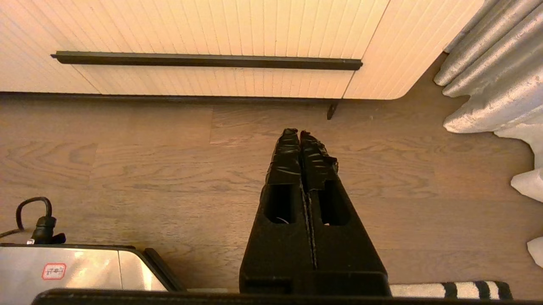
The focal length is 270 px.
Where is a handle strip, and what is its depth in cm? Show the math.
Position in the image: (206, 60)
Endpoints: (51, 57), (361, 65)
Span in the image = √((361 - 51)² + (65 - 57)²) = 310 px
Physical span ≈ 59.7 cm
Depth = focal length × physical span / span in the image = 270 × 59.7 / 310 = 52.0 cm
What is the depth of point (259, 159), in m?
0.745
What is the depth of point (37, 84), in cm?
63.0
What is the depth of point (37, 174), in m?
0.732
